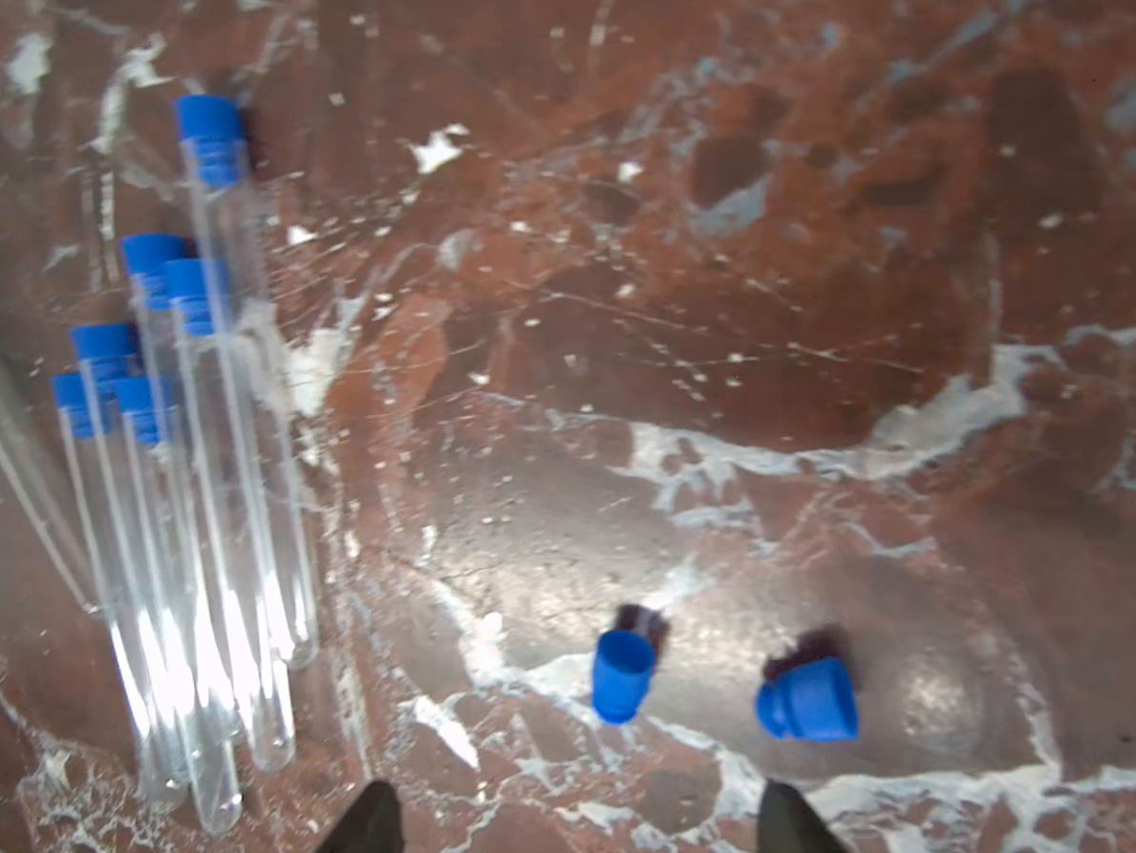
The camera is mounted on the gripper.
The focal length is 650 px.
depth of the blue stopper at [808, 698]: 15 cm
breadth of the blue stopper at [808, 698]: 2 cm
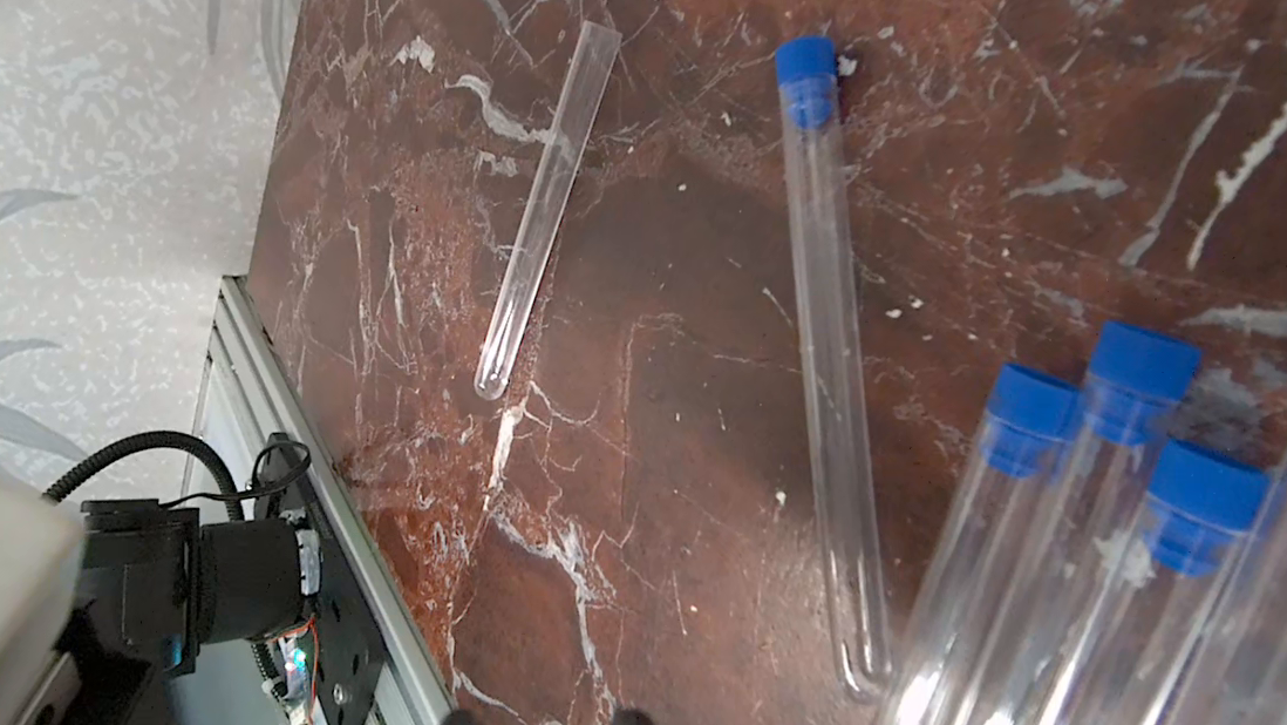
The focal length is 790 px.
depth of the blue stopper at [1203, 494]: 14 cm
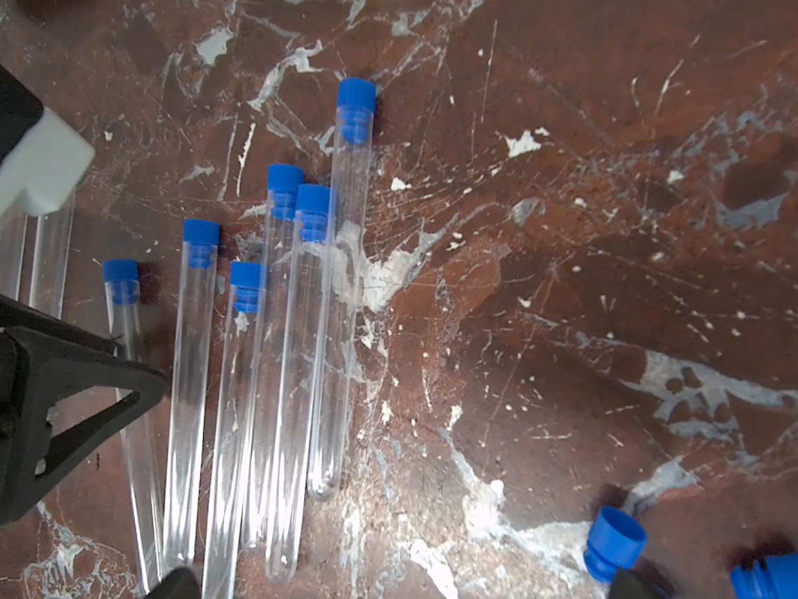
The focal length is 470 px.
depth of the blue stopper at [615, 542]: 15 cm
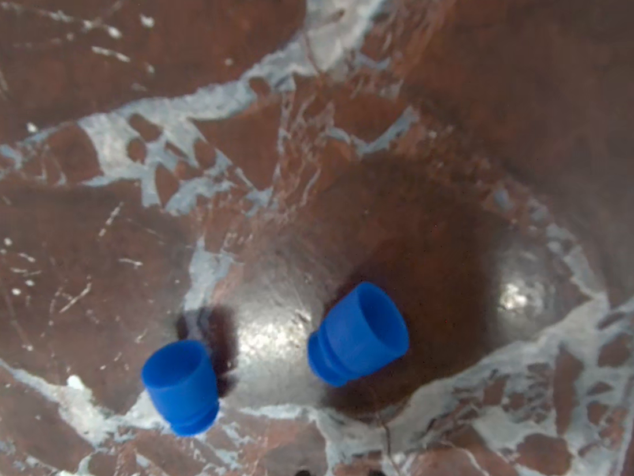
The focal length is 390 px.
depth of the blue stopper at [179, 376]: 9 cm
